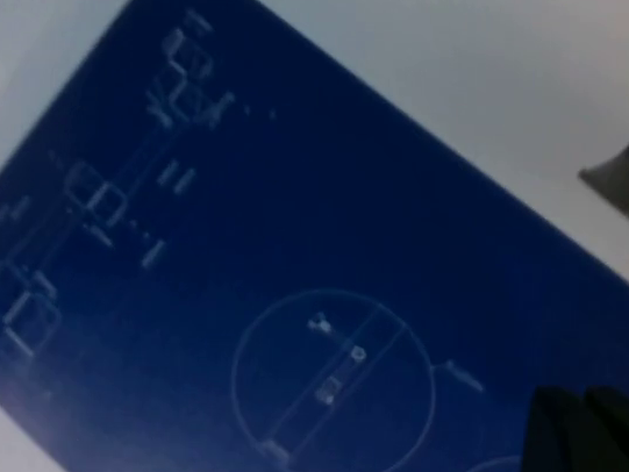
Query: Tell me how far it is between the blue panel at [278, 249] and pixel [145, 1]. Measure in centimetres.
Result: 7.3 cm
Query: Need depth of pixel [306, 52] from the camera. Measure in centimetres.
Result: 17.1 cm
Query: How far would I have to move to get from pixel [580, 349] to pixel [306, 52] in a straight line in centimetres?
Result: 9.2 cm
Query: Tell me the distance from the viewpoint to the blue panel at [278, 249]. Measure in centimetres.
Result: 17.0 cm
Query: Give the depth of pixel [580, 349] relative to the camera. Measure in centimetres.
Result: 15.4 cm
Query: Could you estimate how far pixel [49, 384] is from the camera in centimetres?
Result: 18.3 cm
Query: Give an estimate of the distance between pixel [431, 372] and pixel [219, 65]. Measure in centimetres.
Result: 9.1 cm
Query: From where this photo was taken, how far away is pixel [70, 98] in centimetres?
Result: 18.6 cm
